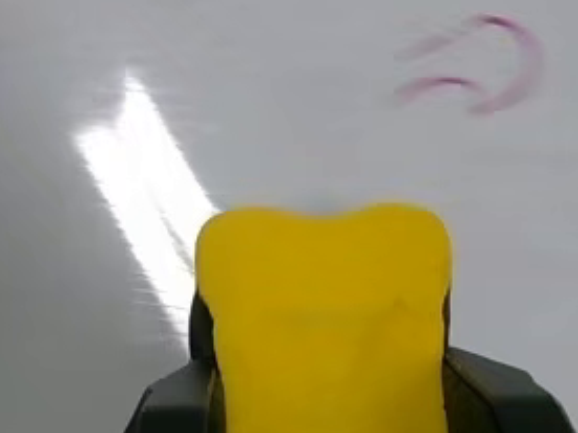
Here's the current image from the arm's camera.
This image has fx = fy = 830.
true distance the spot at <440, 427> to the spot at <432, 243>: 3 cm
depth to the spot at <346, 342>: 10 cm
closer to viewer the spot at <440, 427> vs the spot at <160, 105>: the spot at <440, 427>
direct distance the spot at <346, 342>–the spot at <195, 333>: 2 cm
